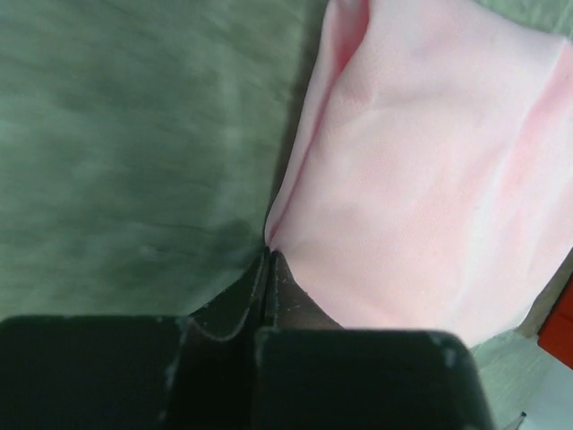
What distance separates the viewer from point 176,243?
12.6 centimetres

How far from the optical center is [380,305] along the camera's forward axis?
184mm

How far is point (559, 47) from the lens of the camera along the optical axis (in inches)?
7.02

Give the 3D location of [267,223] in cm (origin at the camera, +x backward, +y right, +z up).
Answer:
(-14.3, -0.7, -0.3)

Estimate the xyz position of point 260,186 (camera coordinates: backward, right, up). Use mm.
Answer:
(-135, -9, 12)

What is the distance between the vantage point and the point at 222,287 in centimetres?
14.6

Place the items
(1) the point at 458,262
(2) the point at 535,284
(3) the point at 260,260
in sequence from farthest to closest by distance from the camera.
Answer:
(2) the point at 535,284, (1) the point at 458,262, (3) the point at 260,260

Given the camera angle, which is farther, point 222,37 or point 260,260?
point 260,260

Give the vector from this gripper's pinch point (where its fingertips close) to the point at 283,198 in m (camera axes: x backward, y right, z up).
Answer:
(0.009, 0.005, 0.025)

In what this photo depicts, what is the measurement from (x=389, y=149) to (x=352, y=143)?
21 mm

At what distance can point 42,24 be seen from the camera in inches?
3.23

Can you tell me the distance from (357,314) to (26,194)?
0.148 m

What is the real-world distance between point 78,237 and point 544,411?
93.2 centimetres

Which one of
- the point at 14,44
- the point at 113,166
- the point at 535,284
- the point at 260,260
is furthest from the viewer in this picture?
the point at 535,284

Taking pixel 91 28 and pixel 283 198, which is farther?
pixel 283 198

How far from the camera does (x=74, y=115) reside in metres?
0.093

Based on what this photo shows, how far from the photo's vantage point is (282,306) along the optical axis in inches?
3.40

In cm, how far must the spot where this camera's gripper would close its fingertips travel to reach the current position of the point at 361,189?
4.9

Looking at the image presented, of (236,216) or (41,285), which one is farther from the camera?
(236,216)

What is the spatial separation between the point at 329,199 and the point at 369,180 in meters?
0.021

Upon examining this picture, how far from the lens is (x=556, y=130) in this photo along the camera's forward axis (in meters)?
0.209

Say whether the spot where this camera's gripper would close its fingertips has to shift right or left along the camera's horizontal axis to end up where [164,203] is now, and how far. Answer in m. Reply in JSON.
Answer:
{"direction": "left", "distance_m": 0.035}

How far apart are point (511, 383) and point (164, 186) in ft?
2.080

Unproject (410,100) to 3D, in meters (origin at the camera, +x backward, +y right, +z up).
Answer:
(-0.146, 0.052, 0.049)

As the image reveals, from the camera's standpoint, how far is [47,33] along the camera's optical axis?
0.083m

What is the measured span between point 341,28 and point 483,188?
123mm

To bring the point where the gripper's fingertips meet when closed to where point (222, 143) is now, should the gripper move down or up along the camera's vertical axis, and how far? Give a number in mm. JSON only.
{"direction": "up", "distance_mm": 43}
